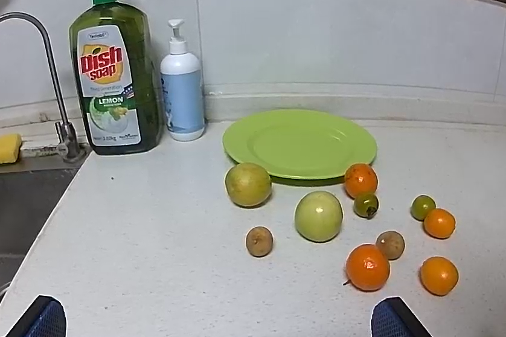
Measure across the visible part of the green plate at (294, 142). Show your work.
True size ≈ 21.9 cm
Edges: (222, 140), (376, 148)
Apparent size = √((376 − 222)² + (148 − 140)²) = 154 px
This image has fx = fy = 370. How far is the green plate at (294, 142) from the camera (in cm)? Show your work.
Depth = focal length × true size ÷ apparent size = 370 × 21.9 ÷ 154 = 52.6 cm
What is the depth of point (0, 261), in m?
0.662
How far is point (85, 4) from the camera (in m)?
0.531
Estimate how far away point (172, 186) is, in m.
0.466
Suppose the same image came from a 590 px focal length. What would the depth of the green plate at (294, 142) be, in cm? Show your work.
Depth = focal length × true size ÷ apparent size = 590 × 21.9 ÷ 154 = 83.9 cm
